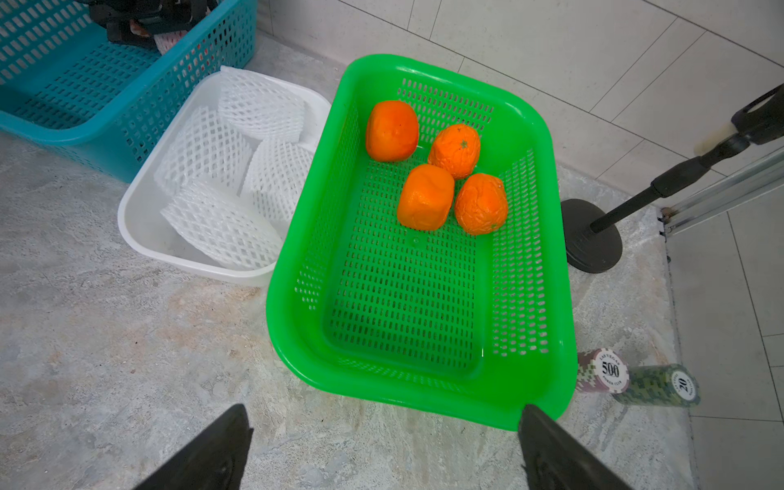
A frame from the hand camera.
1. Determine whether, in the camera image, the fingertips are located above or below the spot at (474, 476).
Above.
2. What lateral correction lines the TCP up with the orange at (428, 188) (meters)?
0.055 meters to the right.
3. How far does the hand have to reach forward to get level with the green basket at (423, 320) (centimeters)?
20.1 centimeters.
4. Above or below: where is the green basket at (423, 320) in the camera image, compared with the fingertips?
Above.
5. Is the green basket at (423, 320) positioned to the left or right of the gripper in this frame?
Right.
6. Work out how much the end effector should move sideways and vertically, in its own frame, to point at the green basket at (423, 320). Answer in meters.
0.049 meters to the right / 0.119 meters down.
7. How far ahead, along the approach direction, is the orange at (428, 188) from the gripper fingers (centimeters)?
26.6 centimeters.
